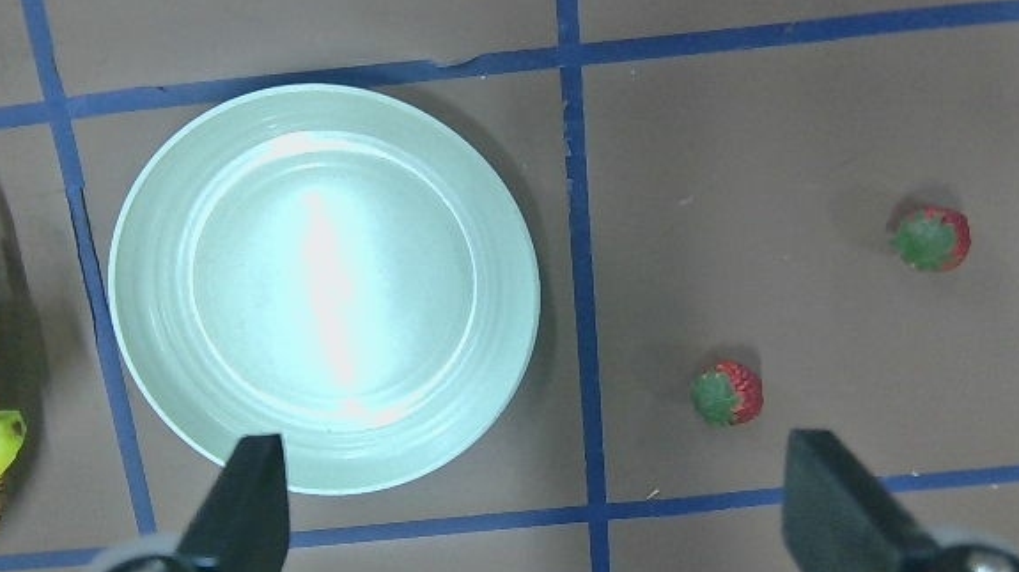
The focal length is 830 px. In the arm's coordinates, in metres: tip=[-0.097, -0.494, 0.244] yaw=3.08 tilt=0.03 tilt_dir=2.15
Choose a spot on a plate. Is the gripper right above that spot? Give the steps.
Plate: pixel (325, 277)
Spot straight below the gripper: (501, 218)
Offset right in the image ~ -0.085 m
Offset up in the image ~ -0.029 m
Image right, in the arm's axes = (cos(yaw), sin(yaw)) = (cos(3.08), sin(3.08)) = (-0.998, 0.062)
Image up, in the arm's axes = (-sin(yaw), cos(yaw)) = (-0.062, -0.998)
Move = offset right * image right + offset up * image up = -0.085 * (-0.998, 0.062) + (-0.029) * (-0.062, -0.998) = (0.087, 0.024) m
New position = tip + move = (-0.097, -0.494) + (0.087, 0.024) = (-0.010, -0.470) m
Distance to move = sqrt(0.087**2 + 0.024**2) = 0.090 m
Lined up (within 0.02 m)? 0.090 >= 0.02, so no
